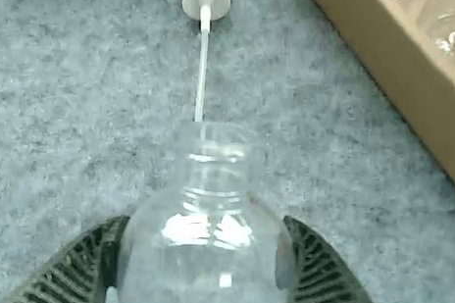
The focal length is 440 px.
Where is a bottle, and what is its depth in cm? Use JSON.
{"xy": [205, 263], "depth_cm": 10.9}
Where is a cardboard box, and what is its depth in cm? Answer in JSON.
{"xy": [432, 93], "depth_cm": 15.8}
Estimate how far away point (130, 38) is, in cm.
22.9
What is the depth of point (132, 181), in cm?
19.6
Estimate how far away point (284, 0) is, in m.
0.22
